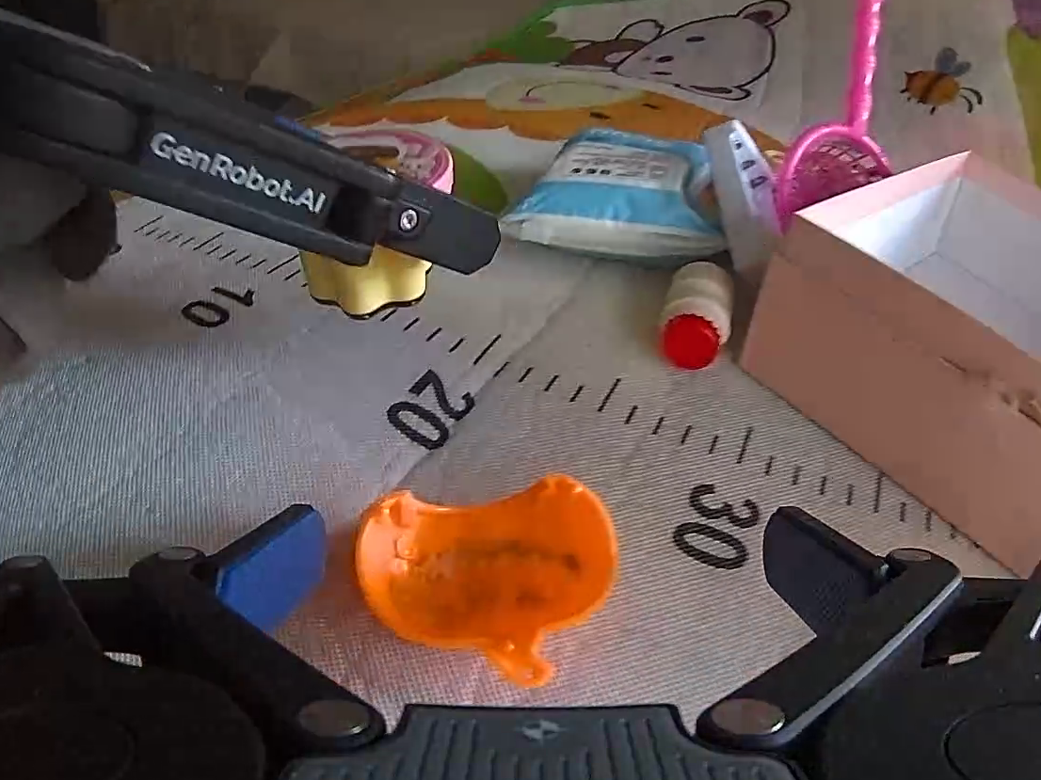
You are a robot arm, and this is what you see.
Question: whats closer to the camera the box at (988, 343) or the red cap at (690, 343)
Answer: The box, by the look of it.

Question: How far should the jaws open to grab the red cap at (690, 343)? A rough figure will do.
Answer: 2 cm, roughly.

